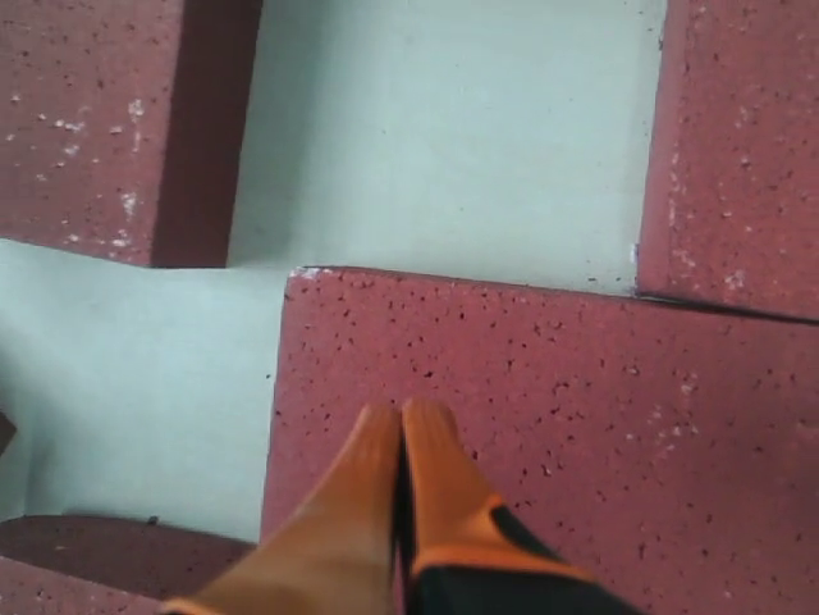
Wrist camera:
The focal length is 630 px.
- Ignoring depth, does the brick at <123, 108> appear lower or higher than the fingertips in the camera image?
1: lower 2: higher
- 2
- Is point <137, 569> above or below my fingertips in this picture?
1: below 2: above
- 1
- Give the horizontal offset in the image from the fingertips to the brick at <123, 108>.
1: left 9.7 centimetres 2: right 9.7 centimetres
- 1
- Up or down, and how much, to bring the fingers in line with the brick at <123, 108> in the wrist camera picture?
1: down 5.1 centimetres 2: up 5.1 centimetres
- 2
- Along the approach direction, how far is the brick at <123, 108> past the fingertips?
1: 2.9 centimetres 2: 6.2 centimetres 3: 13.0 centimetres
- 3
